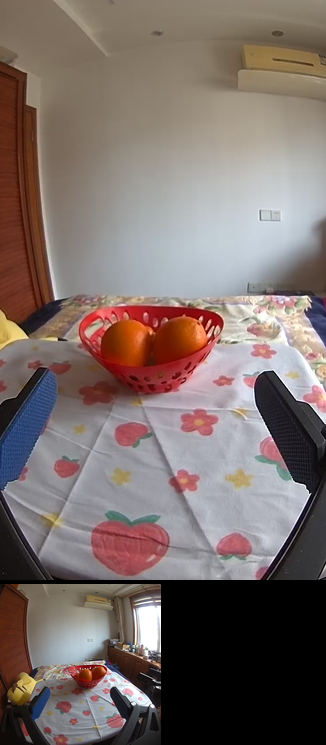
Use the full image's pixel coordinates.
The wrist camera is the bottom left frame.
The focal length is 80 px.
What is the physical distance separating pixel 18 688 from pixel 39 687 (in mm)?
237

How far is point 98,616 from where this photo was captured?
1922 mm

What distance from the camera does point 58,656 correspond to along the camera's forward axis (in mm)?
2180

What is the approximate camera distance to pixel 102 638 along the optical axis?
221.2 centimetres

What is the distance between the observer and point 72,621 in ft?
6.127

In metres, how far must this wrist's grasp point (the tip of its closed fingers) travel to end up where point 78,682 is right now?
0.295

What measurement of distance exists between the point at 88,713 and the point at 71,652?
203.7 centimetres

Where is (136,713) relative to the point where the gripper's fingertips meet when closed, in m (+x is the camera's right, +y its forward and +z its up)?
(0.052, -0.086, -0.007)

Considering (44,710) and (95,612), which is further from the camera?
(95,612)

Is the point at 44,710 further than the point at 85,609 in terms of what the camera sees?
No

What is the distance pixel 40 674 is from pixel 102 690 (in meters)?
1.034

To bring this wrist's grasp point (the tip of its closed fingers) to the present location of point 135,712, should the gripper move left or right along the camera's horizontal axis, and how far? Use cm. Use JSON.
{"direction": "right", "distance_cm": 5.2}

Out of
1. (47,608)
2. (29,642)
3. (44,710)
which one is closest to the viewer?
(44,710)

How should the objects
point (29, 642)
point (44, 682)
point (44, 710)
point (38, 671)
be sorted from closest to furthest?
point (44, 710)
point (44, 682)
point (38, 671)
point (29, 642)

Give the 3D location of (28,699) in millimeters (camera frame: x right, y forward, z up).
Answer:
(-433, 474, -290)

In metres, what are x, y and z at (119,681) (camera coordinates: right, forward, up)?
(0.281, 0.494, -0.125)

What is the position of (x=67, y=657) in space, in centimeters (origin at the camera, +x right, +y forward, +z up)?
(-38.4, 225.3, 19.5)

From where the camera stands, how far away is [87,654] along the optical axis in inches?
91.48

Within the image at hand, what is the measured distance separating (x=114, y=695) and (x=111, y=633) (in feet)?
8.312

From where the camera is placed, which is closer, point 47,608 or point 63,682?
point 63,682

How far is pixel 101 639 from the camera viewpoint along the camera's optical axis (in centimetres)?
221.6

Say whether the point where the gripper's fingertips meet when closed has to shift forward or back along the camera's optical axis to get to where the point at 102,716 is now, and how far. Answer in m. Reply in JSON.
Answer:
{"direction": "forward", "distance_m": 0.132}

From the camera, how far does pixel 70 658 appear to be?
7.457ft

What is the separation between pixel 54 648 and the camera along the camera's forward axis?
206.9 cm

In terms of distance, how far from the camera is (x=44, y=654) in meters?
2.068

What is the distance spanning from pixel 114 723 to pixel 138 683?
1431 mm

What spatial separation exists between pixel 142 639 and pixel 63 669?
2.074m
